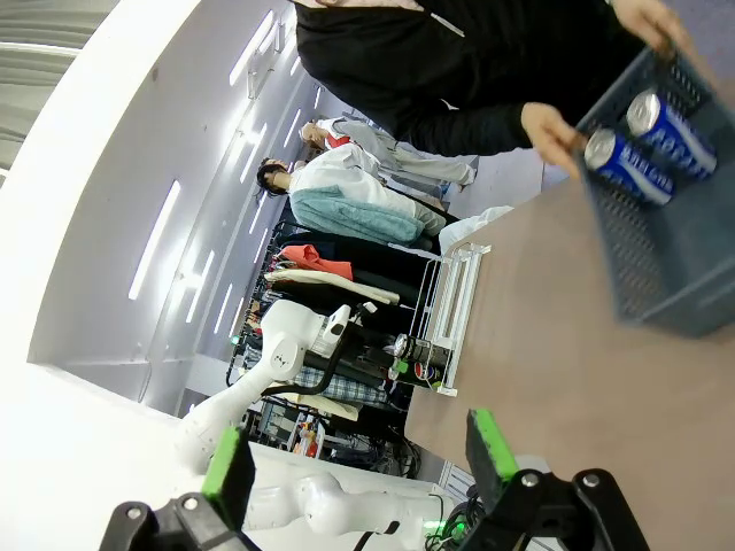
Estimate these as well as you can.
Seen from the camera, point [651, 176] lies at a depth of 404 mm.
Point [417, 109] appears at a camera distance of 704 mm.
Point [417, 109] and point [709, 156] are 499 mm apart.
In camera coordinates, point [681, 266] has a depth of 390 mm.
